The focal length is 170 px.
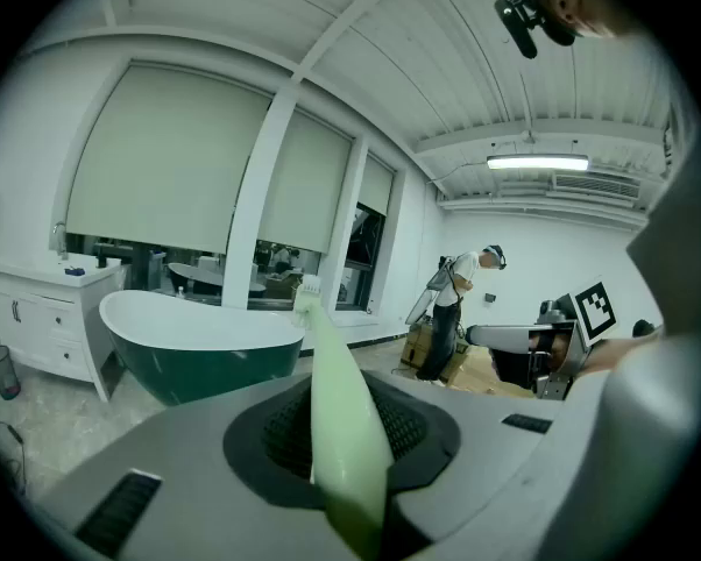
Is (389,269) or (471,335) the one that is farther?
(389,269)

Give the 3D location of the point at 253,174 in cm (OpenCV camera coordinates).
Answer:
(-76.3, -85.2, 115.8)

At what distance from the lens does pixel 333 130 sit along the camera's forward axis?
5.324ft

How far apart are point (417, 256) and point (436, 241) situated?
702 mm

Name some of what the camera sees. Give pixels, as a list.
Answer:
- person (453,310)

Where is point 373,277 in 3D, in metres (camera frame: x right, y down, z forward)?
(0.326, -0.041, 2.510)

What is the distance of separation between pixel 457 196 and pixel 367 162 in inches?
84.67

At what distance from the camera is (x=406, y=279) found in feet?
8.79

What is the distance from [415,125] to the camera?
1.68m

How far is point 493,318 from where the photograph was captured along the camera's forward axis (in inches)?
99.60

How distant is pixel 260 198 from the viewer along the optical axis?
1242 mm

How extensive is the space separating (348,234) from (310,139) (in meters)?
1.10

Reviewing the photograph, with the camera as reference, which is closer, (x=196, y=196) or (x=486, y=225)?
(x=196, y=196)

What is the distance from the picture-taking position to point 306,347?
1768mm

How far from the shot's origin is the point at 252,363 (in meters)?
0.83

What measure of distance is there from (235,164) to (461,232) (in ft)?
11.79

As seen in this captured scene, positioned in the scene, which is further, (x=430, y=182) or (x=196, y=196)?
(x=430, y=182)

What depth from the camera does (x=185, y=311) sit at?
95.7cm
